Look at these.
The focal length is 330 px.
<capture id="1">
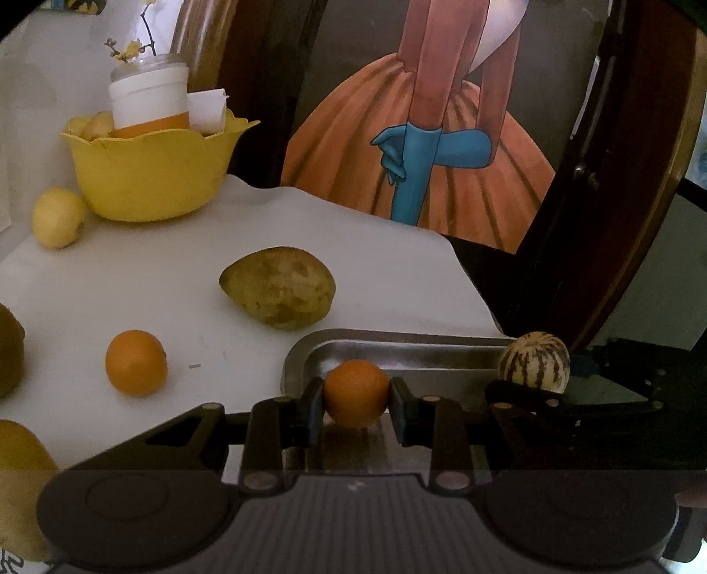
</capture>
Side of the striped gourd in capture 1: right.
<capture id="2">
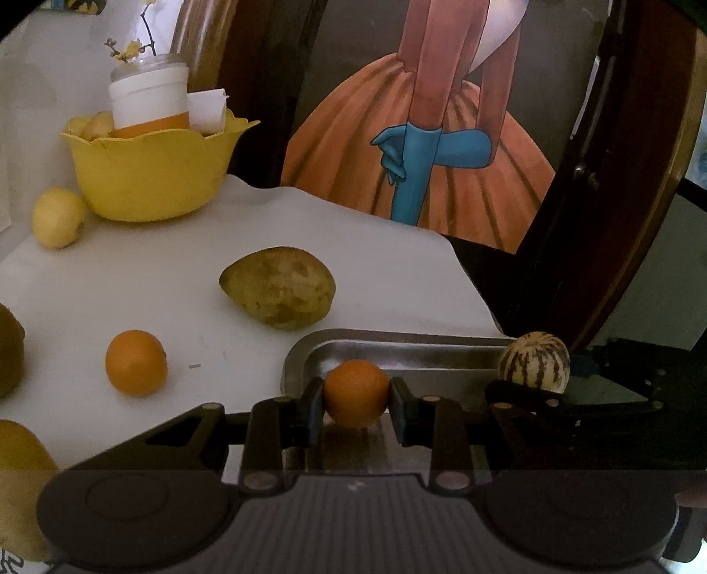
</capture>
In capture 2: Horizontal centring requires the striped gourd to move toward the left.
